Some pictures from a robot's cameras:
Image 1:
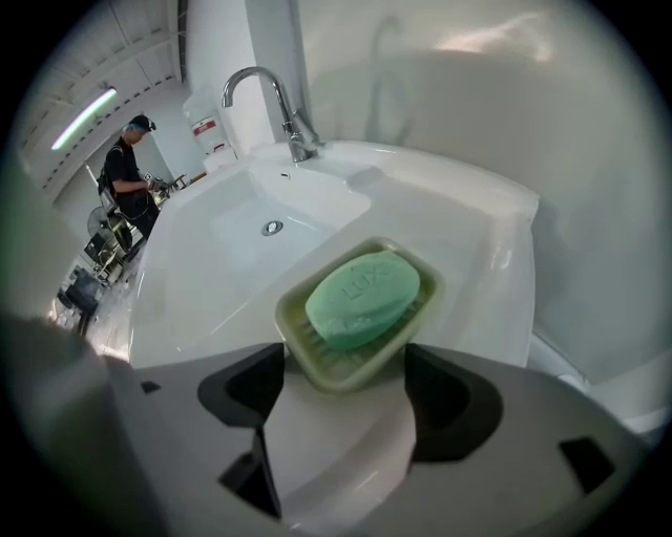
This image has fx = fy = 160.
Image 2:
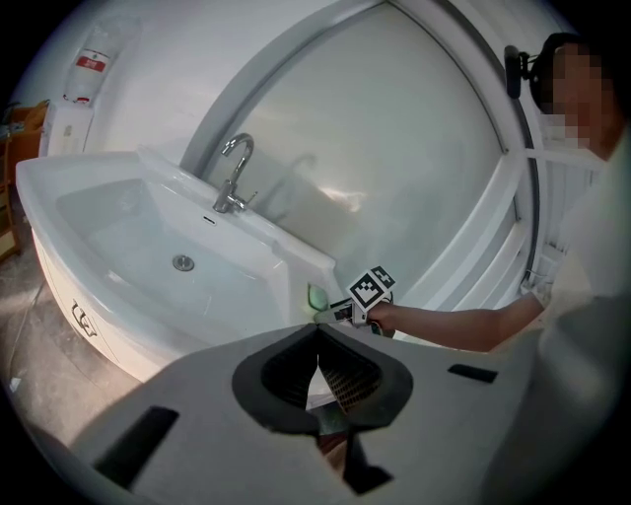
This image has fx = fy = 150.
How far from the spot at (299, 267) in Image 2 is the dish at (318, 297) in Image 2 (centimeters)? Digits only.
16.6
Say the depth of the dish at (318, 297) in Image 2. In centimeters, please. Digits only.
40.6
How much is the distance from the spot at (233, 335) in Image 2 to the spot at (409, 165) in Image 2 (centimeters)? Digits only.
102.2
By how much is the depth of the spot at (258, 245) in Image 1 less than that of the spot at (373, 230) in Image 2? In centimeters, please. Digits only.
37.9
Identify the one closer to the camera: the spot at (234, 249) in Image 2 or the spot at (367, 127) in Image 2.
spot at (234, 249) in Image 2
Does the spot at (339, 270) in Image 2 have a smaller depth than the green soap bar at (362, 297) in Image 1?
no
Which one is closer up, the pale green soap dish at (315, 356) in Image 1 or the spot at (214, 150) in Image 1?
pale green soap dish at (315, 356) in Image 1
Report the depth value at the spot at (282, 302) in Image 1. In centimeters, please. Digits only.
12.6
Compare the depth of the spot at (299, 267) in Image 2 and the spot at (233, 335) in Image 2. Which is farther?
spot at (299, 267) in Image 2
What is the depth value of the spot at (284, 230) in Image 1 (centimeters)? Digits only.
42.1
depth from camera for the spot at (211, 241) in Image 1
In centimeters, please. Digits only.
45.3
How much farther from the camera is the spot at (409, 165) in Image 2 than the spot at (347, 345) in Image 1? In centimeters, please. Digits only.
54.8
